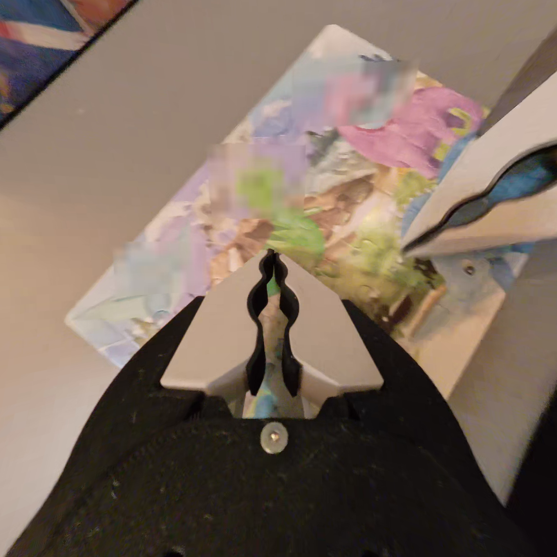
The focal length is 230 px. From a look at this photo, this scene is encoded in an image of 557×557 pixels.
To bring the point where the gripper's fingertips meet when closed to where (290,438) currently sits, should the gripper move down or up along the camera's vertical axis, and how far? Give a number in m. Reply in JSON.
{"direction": "down", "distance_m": 0.049}

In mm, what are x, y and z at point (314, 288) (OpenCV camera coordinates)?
(16, 4, 103)

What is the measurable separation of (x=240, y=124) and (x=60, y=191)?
137 mm

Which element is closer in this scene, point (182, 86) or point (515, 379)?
point (515, 379)

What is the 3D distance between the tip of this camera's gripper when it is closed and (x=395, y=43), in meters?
0.203

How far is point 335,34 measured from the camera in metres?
0.191

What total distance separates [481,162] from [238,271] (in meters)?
0.129

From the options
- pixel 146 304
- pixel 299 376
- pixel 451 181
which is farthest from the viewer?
pixel 146 304

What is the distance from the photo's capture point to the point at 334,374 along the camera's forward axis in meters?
0.067

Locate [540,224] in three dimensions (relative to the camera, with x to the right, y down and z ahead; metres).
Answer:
(0.118, -0.024, 0.105)

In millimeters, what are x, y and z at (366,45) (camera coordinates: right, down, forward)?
(71, -188, 189)

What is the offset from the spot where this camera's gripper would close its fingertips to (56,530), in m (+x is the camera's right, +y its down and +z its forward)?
(-0.039, 0.058, -0.112)

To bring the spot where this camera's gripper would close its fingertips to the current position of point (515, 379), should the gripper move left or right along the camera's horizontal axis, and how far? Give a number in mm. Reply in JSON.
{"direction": "right", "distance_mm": 143}

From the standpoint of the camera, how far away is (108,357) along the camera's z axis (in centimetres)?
14.4

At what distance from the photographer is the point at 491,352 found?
144 mm

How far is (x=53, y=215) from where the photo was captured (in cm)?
16.2

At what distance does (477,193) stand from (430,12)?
198mm

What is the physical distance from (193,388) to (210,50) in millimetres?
249

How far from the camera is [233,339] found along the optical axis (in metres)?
0.078

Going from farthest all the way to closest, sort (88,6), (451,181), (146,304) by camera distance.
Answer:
(88,6) > (146,304) > (451,181)

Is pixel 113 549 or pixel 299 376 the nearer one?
pixel 113 549

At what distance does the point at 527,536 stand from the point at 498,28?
35.2 centimetres

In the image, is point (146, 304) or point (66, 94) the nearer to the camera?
point (146, 304)

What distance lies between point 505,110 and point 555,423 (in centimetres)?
17.3

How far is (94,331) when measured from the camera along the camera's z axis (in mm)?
147

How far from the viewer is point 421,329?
14.7 cm

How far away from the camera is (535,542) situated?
0.123 meters
